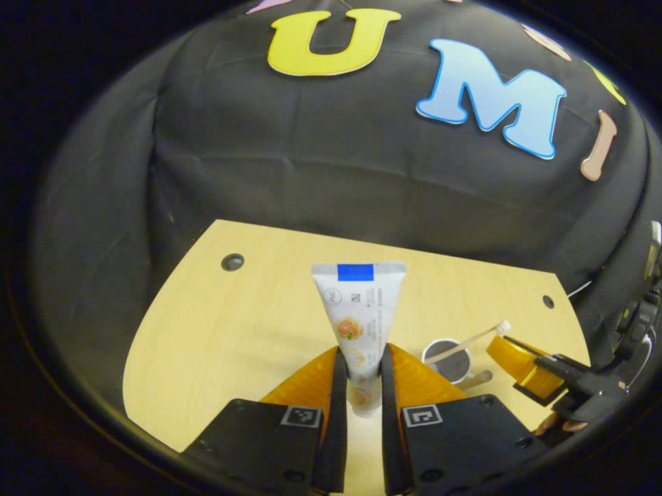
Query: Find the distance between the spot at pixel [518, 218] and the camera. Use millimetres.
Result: That's 548 millimetres.
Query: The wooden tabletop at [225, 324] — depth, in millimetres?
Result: Its depth is about 389 millimetres.
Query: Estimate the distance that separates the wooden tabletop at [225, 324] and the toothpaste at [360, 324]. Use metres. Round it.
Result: Close to 0.39 metres.
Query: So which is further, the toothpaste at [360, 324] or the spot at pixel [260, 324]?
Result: The spot at pixel [260, 324] is more distant.
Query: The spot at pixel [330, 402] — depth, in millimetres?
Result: Looks like 74 millimetres.
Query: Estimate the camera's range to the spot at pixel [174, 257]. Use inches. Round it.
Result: About 36 inches from the camera.
